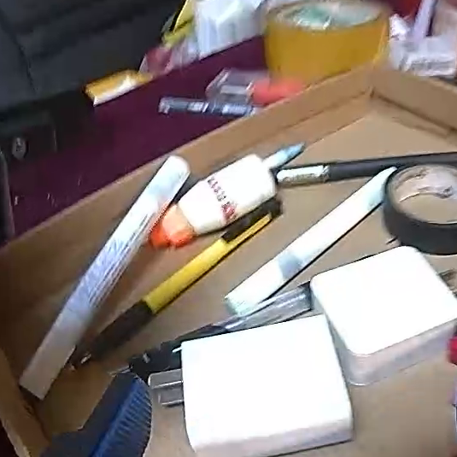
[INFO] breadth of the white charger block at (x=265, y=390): 6 cm
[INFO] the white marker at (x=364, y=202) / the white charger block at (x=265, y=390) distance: 13 cm
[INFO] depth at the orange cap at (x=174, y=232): 27 cm
